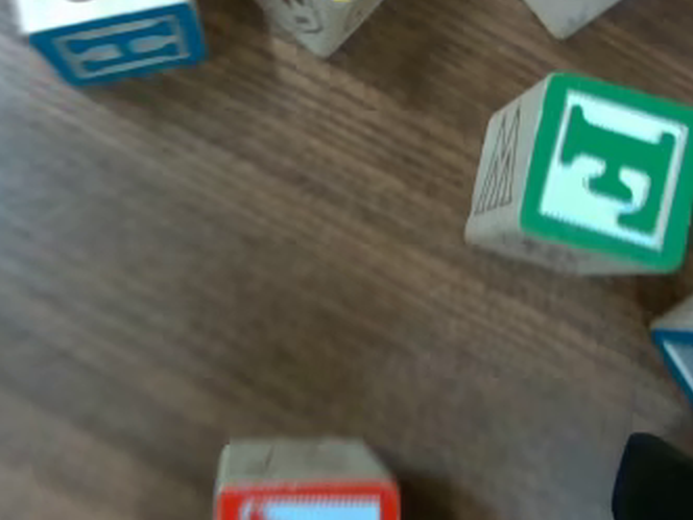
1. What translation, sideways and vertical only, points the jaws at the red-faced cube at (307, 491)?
0.3 cm to the right and 1.5 cm down, then it's aligned.
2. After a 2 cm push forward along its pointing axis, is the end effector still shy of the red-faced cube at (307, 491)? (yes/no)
No.
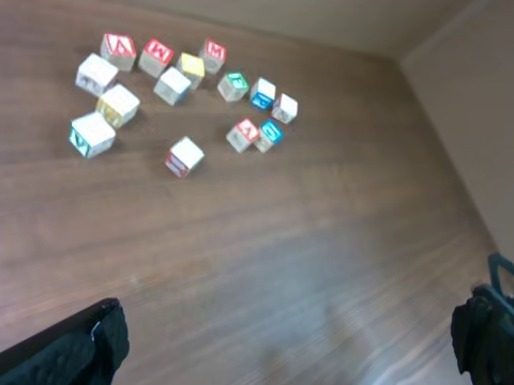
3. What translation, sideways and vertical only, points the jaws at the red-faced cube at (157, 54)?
17.8 cm to the left and 3.7 cm up, then it's aligned.
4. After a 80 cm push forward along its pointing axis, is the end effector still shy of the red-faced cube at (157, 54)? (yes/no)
No.
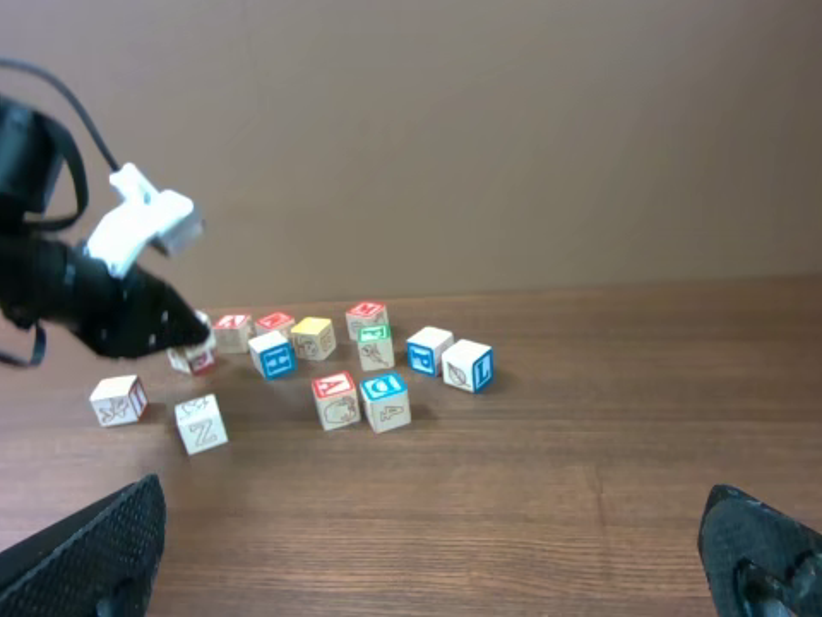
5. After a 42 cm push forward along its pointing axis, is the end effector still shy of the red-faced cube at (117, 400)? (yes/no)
No.
